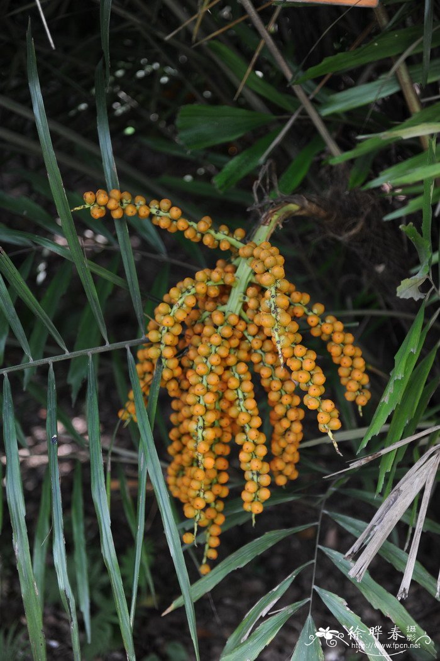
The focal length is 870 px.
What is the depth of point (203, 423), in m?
0.944
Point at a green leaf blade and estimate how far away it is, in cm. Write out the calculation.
Position in the image: (105, 513)
Opposite edges: (90, 357), (129, 659)
Size in the image = √((129 − 90)² + (659 − 357)²) = 305 px
Real size ≈ 33.0 cm
Distance from the camera = focal length × real size ÷ size in the image = 870 × 33.0 ÷ 305 = 94.1 cm
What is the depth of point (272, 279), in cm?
91.0
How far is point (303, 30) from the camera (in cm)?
134.0
